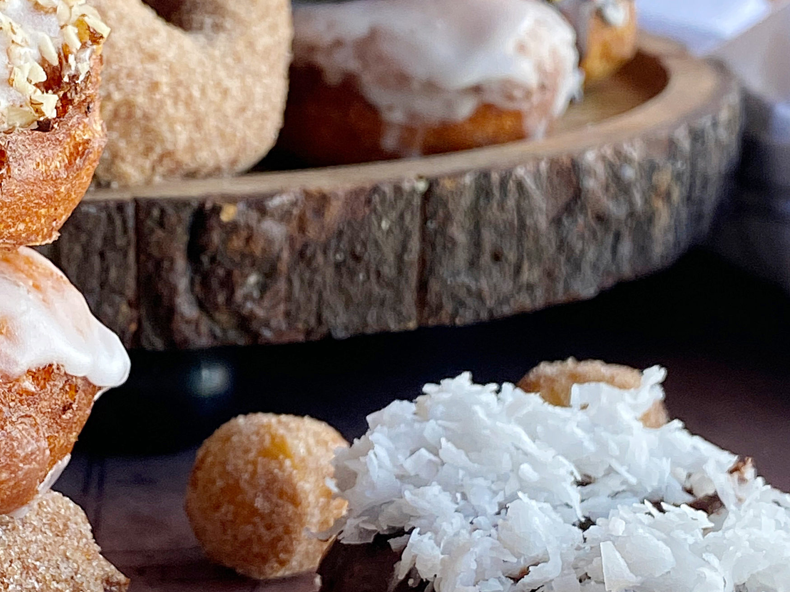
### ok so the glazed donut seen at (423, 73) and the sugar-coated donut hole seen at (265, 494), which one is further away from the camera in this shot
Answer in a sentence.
The glazed donut is further away.

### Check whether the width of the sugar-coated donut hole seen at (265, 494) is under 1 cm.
No

